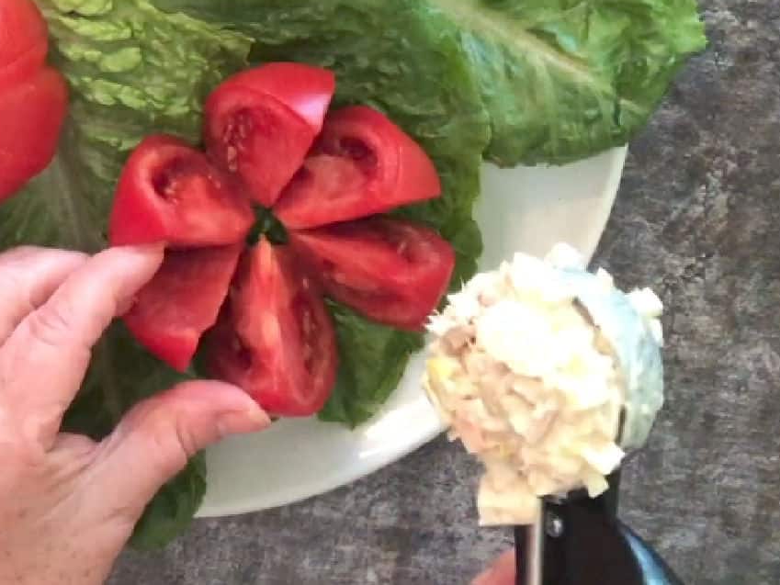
How much is the width of the scoop of salad seen at (546, 377) in millimeters?
=> about 60 millimetres
Checking: how far is the scoop of salad seen at (546, 377) from my camera right now in millimeters?
=> about 428 millimetres
